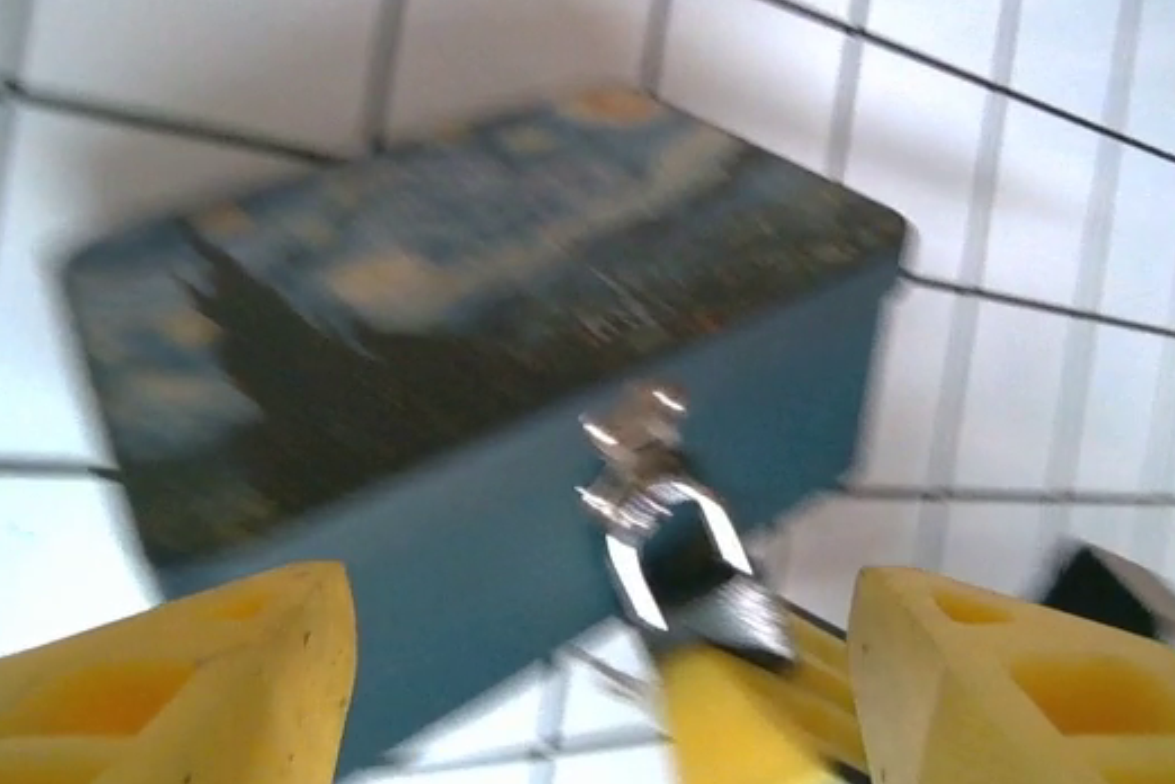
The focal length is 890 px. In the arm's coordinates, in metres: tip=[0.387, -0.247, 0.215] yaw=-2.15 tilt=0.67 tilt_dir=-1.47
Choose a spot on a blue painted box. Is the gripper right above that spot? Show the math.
Blue painted box: at (350, 359)
Going straight down, the gripper lands at: (398, 472)
Gap right in the picture: about 0.001 m
Gap up in the picture: about 0.015 m
Picture right, in the arm's axes = (cos(yaw), sin(yaw)) = (cos(-2.15), sin(-2.15)) = (-0.547, -0.837)
Picture up, in the arm's axes = (-sin(yaw), cos(yaw)) = (0.837, -0.547)
Move = gap right * picture right + gap up * picture up = 0.001 * (-0.547, -0.837) + 0.015 * (0.837, -0.547) = (0.012, -0.009) m
Target = tip + move = (0.387, -0.247) + (0.012, -0.009) = (0.399, -0.256) m
Distance to move = sqrt(0.012^2 + (-0.009)^2) = 0.015 m
Lined up (within 0.02 m)? 0.015 < 0.02, so yes
